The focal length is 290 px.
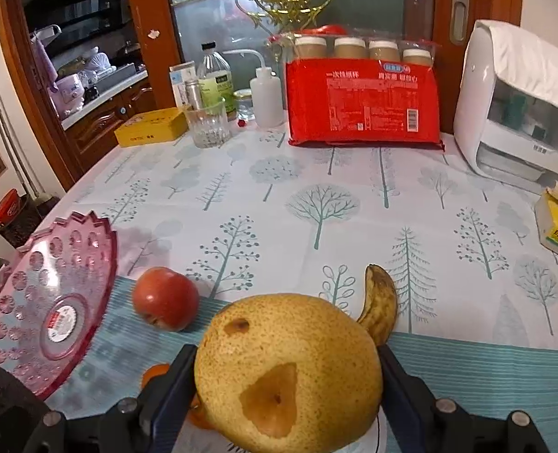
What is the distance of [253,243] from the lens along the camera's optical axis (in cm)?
34.1

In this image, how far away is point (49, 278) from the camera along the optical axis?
308mm

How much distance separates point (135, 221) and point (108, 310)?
15.5 centimetres

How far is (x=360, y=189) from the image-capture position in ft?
1.32

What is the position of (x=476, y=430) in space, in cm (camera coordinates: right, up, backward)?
(6.0, -5.8, -5.2)

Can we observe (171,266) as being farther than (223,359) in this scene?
Yes

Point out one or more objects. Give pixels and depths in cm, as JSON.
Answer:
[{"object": "yellow pear", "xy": [285, 376], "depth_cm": 7.7}]

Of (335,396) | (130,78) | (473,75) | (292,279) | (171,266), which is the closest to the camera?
(335,396)

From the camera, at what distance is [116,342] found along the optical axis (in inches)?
10.10

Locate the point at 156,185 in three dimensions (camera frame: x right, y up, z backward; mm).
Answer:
(-213, 78, -463)

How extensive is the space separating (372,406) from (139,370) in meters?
0.25

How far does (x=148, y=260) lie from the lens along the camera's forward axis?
13.31 inches

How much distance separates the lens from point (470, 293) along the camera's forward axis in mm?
261

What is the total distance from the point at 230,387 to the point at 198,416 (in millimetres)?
142

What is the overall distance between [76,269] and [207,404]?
34.9 centimetres

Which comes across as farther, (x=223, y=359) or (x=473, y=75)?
(x=473, y=75)

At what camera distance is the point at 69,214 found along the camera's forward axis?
0.45m

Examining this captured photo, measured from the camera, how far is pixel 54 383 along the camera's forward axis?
155 mm
